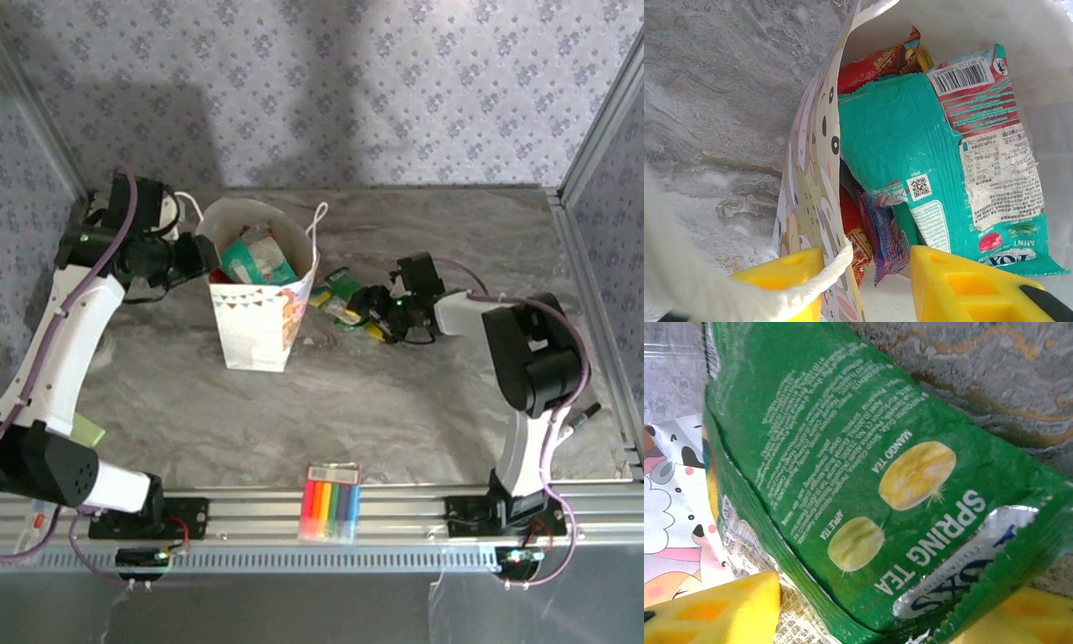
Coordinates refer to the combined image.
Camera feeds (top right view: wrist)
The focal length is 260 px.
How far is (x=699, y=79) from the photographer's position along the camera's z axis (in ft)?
0.972

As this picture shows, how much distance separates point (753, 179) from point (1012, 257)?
10.84 inches

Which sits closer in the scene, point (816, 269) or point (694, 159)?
point (816, 269)

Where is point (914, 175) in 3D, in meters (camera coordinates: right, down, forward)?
(0.028, 0.007, 0.140)

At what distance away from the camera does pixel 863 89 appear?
0.169 metres

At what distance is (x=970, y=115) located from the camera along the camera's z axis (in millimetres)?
147

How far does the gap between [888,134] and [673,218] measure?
0.883 ft

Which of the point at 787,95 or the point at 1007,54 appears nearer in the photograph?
the point at 1007,54

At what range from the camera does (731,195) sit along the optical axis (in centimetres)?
30.7

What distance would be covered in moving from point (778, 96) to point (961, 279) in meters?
0.314

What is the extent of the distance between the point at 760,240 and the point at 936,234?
9.66 inches

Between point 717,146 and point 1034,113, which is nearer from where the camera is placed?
point 1034,113

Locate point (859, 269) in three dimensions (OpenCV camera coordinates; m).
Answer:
(-0.002, 0.075, 0.182)

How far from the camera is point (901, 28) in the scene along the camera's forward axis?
0.172 meters

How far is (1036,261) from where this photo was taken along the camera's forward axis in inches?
6.72

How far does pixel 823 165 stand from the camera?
9.6 centimetres

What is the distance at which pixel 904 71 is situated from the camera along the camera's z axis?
0.609ft
